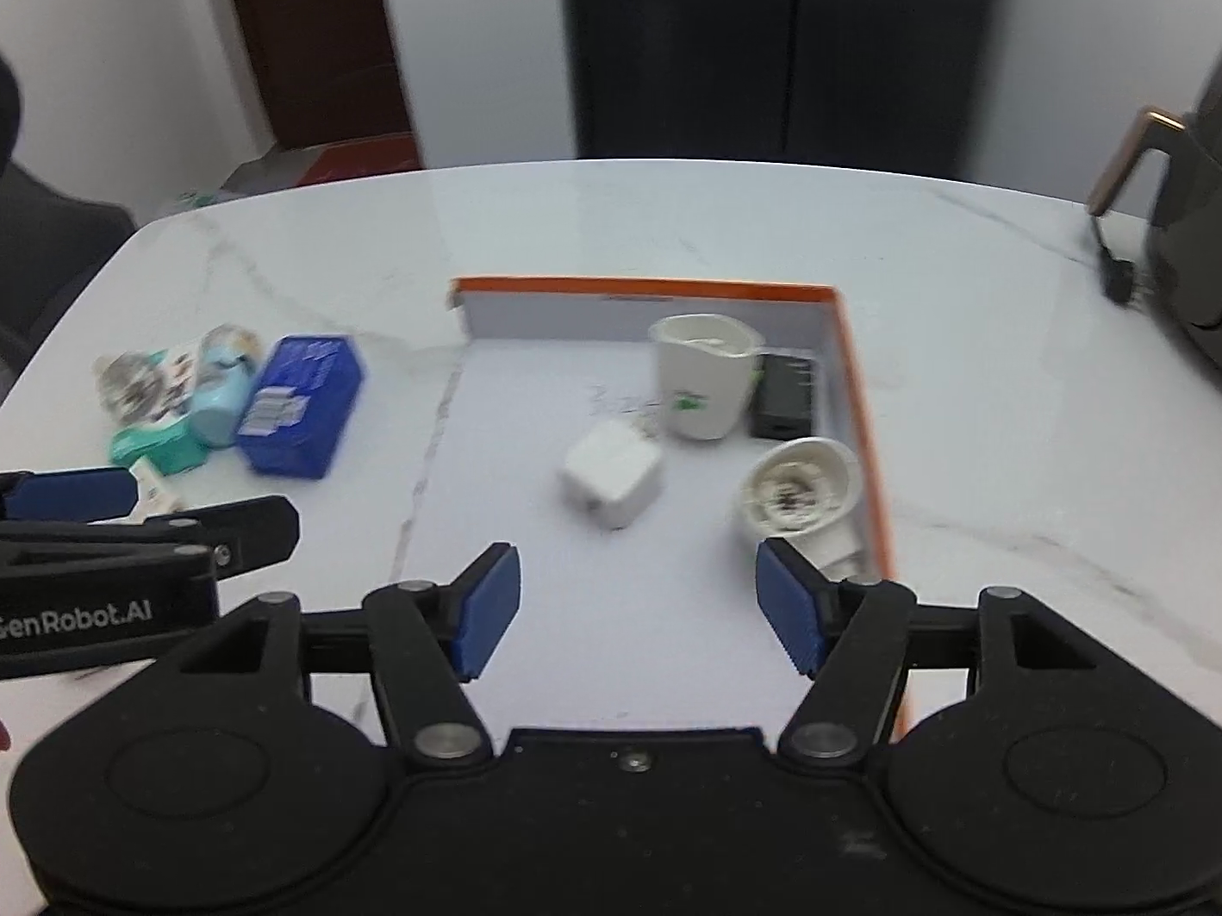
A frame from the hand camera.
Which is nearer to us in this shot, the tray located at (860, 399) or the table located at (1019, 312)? the tray
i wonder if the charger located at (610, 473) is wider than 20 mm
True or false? true
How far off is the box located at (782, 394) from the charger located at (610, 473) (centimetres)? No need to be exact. about 11 cm
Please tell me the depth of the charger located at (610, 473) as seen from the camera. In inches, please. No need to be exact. about 12 in
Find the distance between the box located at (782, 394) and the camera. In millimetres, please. about 342 mm
